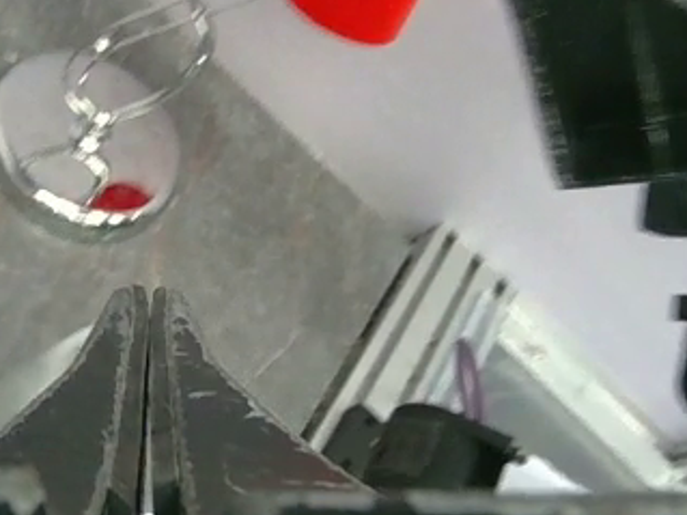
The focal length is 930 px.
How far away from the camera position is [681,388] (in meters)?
0.373

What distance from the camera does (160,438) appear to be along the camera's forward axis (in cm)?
8.7

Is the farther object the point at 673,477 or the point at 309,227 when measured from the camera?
the point at 673,477

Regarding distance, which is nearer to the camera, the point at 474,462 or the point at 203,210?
the point at 474,462

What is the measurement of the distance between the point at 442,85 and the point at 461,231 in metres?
0.142

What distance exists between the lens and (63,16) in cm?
67.7

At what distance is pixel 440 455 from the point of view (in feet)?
1.721

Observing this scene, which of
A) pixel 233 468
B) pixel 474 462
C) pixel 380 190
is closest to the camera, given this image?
pixel 233 468

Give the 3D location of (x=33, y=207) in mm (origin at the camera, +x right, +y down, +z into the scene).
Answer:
(-203, -32, 586)

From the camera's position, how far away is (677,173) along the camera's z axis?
24.4 cm

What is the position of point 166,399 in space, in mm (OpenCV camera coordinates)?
(-18, 15, 96)

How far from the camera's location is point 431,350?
0.758m

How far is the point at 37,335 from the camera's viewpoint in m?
0.555

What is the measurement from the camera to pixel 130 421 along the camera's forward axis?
0.090 metres

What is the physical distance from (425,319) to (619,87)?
54.1 centimetres

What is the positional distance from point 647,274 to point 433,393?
19.2 cm

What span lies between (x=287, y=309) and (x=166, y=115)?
0.566 feet

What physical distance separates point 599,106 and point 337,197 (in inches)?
21.07

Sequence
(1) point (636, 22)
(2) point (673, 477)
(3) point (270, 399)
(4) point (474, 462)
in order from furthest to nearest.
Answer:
(2) point (673, 477)
(3) point (270, 399)
(4) point (474, 462)
(1) point (636, 22)

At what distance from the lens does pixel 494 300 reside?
829 mm

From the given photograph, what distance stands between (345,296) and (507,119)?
0.183 meters

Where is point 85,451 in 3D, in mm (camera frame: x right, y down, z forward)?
(-23, 17, 81)

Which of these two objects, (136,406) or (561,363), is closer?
(136,406)
